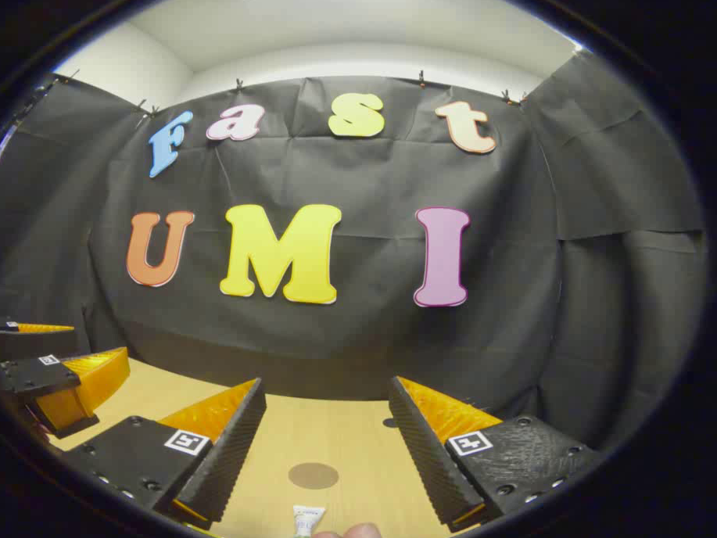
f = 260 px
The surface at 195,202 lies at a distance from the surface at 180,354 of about 56.6cm.
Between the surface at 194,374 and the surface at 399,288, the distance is 69.7cm.
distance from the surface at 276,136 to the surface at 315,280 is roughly 58.3cm
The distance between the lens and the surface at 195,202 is 66.6cm.
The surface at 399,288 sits 66.5cm from the camera.
